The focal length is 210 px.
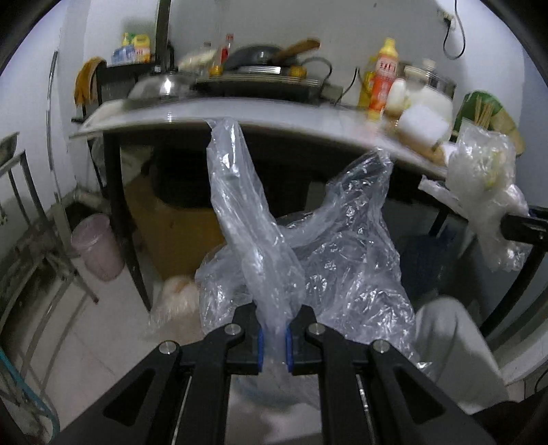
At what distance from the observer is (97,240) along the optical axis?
0.67 m

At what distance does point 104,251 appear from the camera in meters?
0.73

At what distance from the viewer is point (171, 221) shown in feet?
1.80

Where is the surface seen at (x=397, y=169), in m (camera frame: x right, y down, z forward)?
(0.142, -0.072, 0.198)

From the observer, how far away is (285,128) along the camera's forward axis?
21.0cm

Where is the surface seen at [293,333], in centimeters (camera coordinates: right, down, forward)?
(0.9, 4.1, 7.9)

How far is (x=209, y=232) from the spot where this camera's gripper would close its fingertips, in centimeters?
43.9

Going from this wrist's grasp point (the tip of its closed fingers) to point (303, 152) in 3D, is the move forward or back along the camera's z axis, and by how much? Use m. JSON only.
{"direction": "forward", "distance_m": 0.099}

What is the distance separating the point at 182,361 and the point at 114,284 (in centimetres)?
105.5

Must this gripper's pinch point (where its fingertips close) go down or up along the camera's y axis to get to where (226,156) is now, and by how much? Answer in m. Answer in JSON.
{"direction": "up", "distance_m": 0.069}

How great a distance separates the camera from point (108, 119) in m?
0.35

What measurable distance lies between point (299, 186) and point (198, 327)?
0.55m

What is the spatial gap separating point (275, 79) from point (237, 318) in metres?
0.49

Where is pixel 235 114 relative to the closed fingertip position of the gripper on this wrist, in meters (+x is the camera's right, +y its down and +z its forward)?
(-0.046, -0.191, 0.112)

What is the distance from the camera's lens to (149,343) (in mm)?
628

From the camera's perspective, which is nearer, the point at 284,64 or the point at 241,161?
the point at 241,161

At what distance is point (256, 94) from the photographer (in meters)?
0.46

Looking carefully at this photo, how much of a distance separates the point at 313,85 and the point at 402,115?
0.781ft

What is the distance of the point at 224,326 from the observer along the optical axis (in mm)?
80

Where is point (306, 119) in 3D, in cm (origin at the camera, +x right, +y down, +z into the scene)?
(4.8, -15.4, 25.2)

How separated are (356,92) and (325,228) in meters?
0.79

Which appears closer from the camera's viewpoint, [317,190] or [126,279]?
[317,190]

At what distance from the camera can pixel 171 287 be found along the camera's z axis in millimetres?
607

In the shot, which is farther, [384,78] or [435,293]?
[435,293]

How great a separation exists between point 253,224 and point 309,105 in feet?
1.56

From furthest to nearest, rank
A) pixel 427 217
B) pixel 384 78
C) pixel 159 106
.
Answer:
pixel 427 217 → pixel 159 106 → pixel 384 78

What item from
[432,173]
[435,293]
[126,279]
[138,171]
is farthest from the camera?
[126,279]
